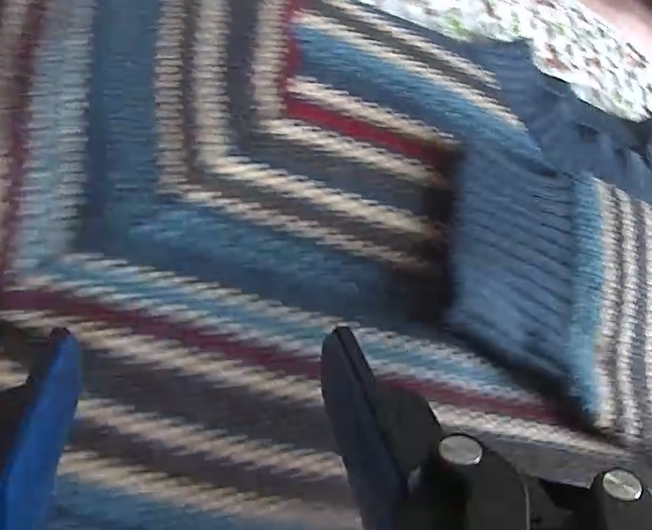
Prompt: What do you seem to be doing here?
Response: I seem to be handling a knitted cloth item, perhaps to fold or pick it up.

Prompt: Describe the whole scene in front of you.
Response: A striped knit item in blue, cream, dark grey and dark red fills most of the view, with a plain blue ribbed section on the right. White fabric with a small multicoloured pattern shows at the top right. My gripper's jaws, one of them bright blue on its visible side, reach in from the bottom.

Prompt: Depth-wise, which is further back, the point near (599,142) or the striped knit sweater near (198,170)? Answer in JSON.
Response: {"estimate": "point near (599,142)"}

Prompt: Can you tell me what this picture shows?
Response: It shows a knitted fabric with blue, cream, dark grey and red stripes lying beneath my gripper's jaws.

